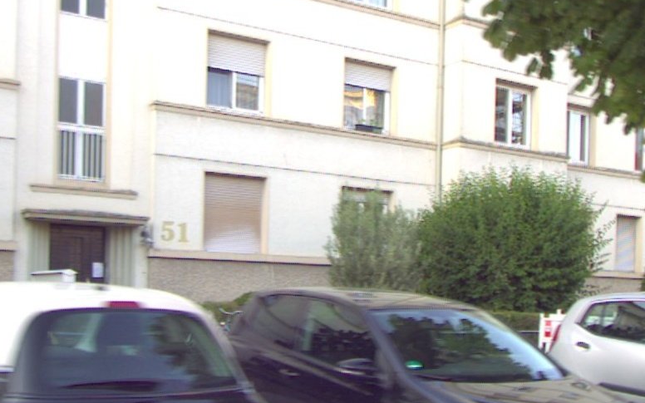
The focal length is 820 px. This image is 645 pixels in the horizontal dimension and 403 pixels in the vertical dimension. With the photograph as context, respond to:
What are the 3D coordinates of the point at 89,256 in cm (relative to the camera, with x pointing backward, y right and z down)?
(-1691, -494, 109)

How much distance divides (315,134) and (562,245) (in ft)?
21.7

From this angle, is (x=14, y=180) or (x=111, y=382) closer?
(x=111, y=382)

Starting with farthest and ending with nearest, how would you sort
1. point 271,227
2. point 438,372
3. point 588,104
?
point 271,227 → point 588,104 → point 438,372

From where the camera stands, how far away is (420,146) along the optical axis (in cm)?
2182

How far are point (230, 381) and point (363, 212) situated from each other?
9.90m

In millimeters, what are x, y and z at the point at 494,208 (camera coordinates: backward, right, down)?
(-15712, 3151, 145)

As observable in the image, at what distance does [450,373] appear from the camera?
206 inches

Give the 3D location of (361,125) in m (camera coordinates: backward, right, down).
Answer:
(-20.75, 0.93, -1.78)

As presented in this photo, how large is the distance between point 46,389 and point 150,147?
14407 millimetres

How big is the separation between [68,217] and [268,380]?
1364cm

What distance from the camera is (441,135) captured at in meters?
21.9

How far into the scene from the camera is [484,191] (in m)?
16.1

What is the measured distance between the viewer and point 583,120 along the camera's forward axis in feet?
85.8

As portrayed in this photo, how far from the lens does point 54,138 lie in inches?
649

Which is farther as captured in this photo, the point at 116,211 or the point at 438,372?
the point at 116,211

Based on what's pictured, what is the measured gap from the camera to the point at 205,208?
18.2 meters

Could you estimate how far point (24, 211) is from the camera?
15.6 m

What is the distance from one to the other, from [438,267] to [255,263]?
4.29 metres

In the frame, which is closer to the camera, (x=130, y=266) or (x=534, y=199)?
(x=534, y=199)

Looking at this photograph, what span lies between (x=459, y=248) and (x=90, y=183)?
7460 millimetres

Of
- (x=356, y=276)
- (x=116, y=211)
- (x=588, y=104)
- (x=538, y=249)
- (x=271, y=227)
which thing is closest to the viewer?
(x=588, y=104)

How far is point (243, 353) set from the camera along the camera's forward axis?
4088 millimetres
